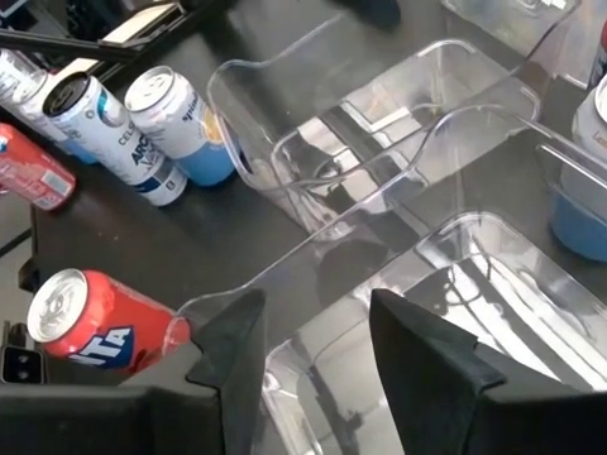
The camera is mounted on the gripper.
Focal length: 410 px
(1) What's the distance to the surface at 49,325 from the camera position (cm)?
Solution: 27.2
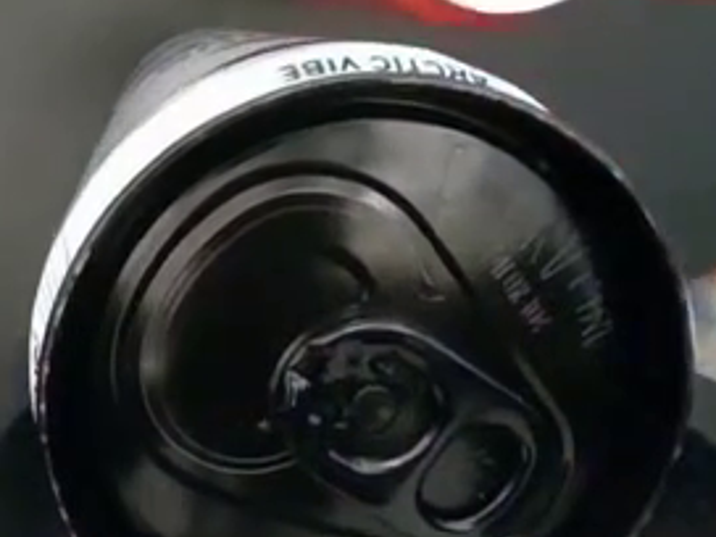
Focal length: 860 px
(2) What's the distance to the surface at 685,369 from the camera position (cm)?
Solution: 8.2
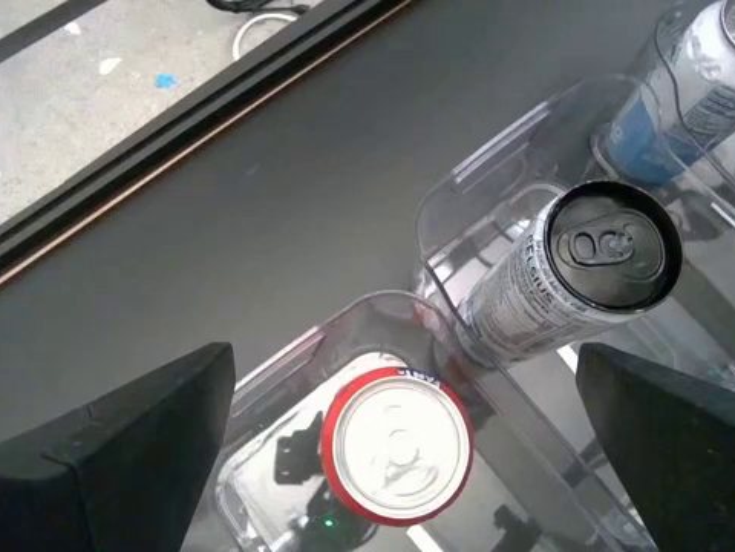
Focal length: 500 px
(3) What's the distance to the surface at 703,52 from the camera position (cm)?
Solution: 27.6
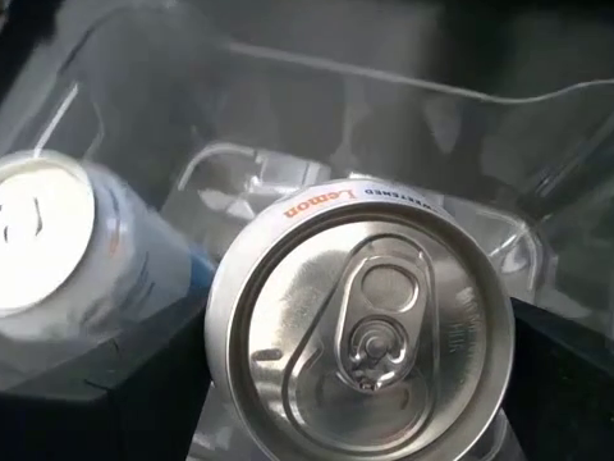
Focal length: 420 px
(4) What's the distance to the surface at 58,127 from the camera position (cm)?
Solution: 18.9
